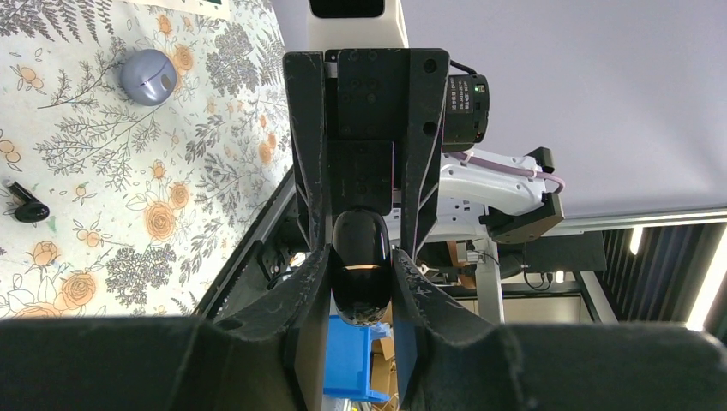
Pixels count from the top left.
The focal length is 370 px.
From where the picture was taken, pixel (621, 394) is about 3 cm away.
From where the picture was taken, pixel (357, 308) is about 13 cm away.
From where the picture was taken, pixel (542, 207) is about 43 cm away.
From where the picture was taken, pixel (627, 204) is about 86 cm away.
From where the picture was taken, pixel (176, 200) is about 41 cm away.
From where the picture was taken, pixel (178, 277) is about 40 cm away.
